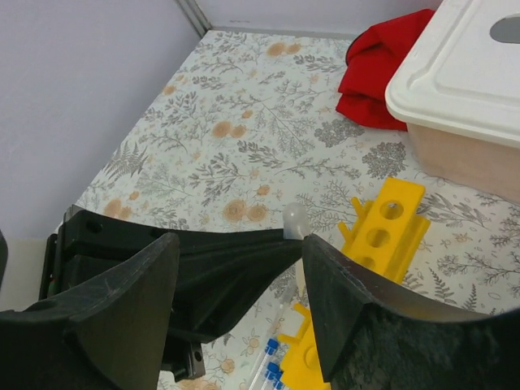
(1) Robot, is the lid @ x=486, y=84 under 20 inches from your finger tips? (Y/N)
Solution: Y
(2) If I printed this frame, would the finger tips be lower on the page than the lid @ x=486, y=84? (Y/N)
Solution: Y
